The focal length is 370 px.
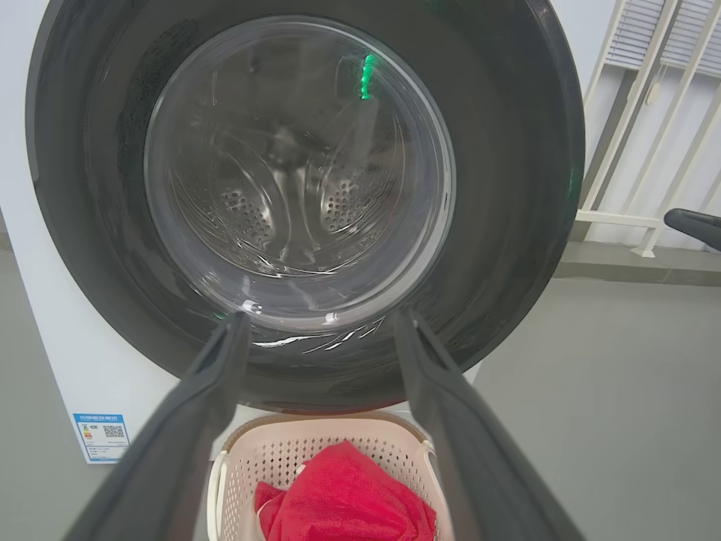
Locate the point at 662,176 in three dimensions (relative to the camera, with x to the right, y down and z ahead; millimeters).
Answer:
(1187, -369, 1507)

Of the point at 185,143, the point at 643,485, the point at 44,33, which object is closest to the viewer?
the point at 44,33

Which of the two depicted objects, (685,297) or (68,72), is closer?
(68,72)

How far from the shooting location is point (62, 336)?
0.392 meters

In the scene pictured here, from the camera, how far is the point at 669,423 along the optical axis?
0.827m

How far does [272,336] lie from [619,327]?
1158mm

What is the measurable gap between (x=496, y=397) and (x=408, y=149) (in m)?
0.639

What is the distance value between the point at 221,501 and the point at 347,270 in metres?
0.299

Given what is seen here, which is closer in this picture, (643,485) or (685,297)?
(643,485)

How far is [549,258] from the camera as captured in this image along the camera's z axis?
1.112 ft

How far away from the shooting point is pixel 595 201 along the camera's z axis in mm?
1534

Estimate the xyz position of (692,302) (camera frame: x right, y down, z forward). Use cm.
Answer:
(118.2, 11.4, 138.4)

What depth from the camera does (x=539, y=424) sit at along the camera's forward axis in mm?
765

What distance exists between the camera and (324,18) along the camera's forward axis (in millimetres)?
287

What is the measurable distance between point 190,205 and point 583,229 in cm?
167.9

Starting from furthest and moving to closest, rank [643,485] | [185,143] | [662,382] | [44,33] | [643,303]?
[643,303] > [662,382] > [643,485] > [185,143] > [44,33]

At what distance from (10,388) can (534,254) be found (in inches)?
34.98

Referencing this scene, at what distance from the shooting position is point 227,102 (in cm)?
33.1

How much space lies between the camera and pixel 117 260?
0.337 metres

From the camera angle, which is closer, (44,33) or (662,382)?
(44,33)

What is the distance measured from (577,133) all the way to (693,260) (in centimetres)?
172.4

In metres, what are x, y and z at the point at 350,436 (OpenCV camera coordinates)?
(-0.015, 0.244, 0.541)

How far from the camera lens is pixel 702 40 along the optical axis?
1183 millimetres
